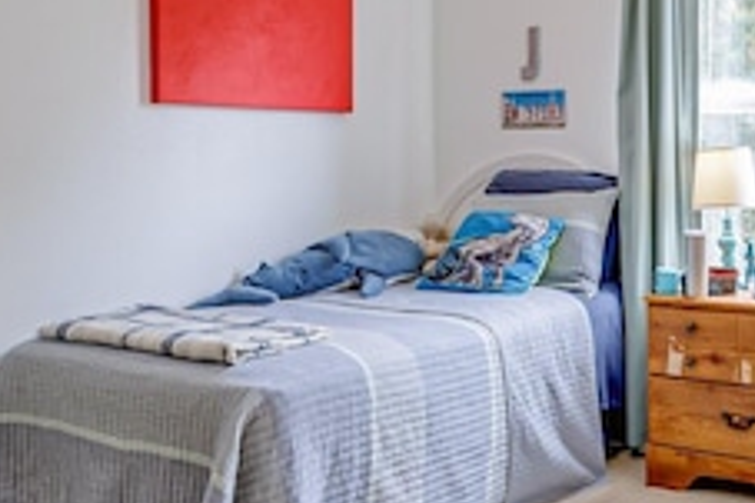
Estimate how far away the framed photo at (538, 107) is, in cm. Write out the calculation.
Opposite edges: (501, 109), (567, 108)
Real size ≈ 27.8 cm
Size in the image = √((567 − 501)² + (109 − 108)²) = 66 px
Focal length ≈ 1030 px
Depth = focal length × real size / size in the image = 1030 × 27.8 / 66 = 433.8 cm
